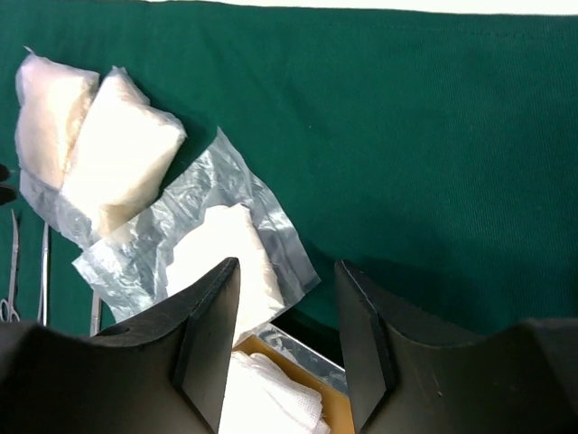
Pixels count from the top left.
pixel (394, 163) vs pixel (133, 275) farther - pixel (133, 275)
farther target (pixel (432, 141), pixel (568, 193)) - pixel (432, 141)
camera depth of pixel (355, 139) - 15.6 cm
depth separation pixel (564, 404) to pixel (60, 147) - 23.1 cm
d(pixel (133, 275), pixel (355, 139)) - 15.4 cm
